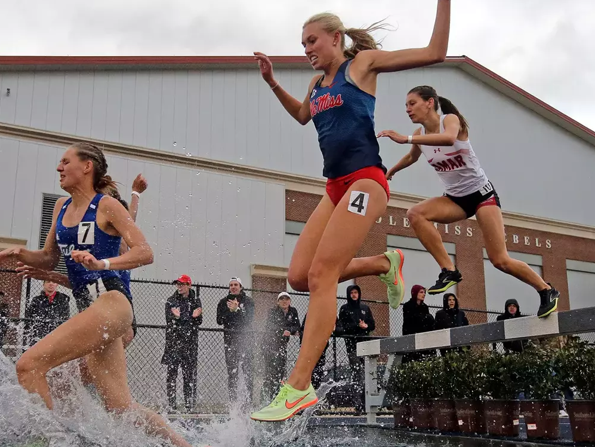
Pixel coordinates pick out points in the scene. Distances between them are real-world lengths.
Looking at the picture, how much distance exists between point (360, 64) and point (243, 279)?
1397cm

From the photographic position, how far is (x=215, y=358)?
492 inches

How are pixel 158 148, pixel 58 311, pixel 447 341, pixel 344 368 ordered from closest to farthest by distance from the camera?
pixel 447 341 → pixel 58 311 → pixel 344 368 → pixel 158 148

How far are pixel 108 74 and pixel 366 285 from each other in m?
9.81

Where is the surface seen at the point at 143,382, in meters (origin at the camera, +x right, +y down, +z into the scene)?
(-2.66, 2.74, 11.74)

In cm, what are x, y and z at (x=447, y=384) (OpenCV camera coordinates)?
(139, 150, 629)

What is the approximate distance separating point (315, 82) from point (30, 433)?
258 centimetres

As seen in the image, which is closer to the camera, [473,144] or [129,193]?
[129,193]

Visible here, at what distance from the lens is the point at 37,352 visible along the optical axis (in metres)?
3.50

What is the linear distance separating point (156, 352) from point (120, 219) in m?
8.78

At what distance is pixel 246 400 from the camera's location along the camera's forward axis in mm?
8126

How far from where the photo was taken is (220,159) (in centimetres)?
1981

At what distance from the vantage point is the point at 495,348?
22.2ft

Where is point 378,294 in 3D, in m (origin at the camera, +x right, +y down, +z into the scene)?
(2.52, 2.23, 21.17)

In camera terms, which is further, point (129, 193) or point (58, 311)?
point (129, 193)

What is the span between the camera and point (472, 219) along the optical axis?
2420 centimetres

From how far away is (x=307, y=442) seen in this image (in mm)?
4459

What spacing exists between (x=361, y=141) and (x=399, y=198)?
19095mm

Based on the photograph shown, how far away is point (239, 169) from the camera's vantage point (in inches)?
787

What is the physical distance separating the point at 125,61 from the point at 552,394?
16.1 metres

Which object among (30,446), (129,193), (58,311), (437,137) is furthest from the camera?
(129,193)

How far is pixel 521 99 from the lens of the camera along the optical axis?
90.0 feet

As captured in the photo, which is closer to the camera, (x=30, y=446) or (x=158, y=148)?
(x=30, y=446)
